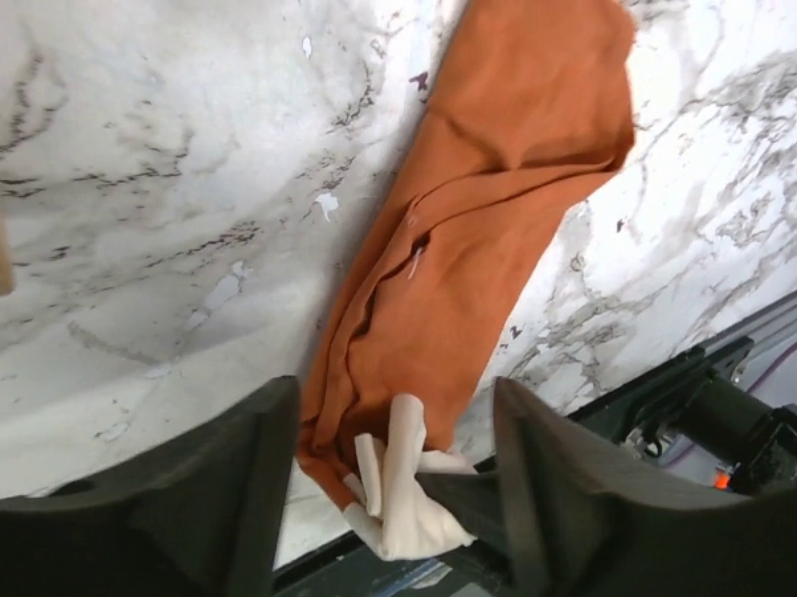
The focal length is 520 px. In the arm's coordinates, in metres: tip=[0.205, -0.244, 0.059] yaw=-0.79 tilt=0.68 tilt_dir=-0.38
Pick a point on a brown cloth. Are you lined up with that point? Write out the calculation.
Brown cloth: pixel (524, 131)
Going straight down, the gripper lands at: (317, 314)
Error right in the picture: about 0.082 m
Error up in the picture: about 0.051 m
Picture right, in the arm's axes = (cos(yaw), sin(yaw)) = (cos(-0.79), sin(-0.79)) = (0.704, -0.710)
Picture up, in the arm's axes = (-sin(yaw), cos(yaw)) = (0.710, 0.704)
Move = error right * picture right + error up * picture up = 0.082 * (0.704, -0.710) + 0.051 * (0.710, 0.704) = (0.094, -0.022) m
Goal = tip + move = (0.205, -0.244) + (0.094, -0.022) = (0.299, -0.266) m
Length of the move = sqrt(0.094^2 + (-0.022)^2) = 0.097 m
Lined up (within 0.02 m)? 0.097 >= 0.02, so no
